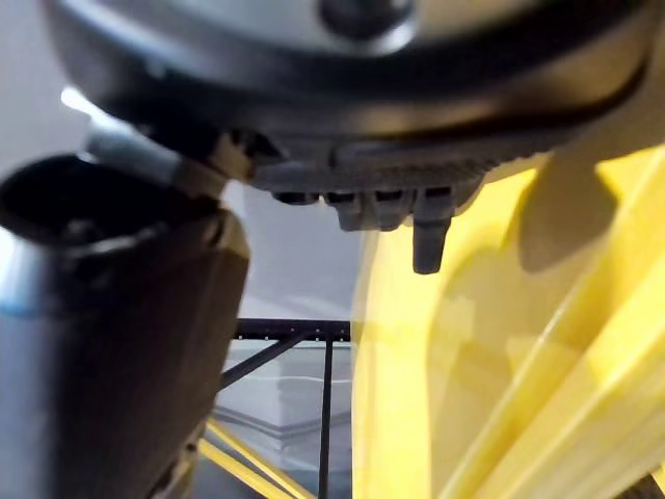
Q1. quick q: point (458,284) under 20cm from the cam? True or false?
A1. True.

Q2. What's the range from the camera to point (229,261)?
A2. 6.4cm.

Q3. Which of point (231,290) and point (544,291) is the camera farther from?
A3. Point (544,291).

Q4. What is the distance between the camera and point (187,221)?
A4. 5.2cm.

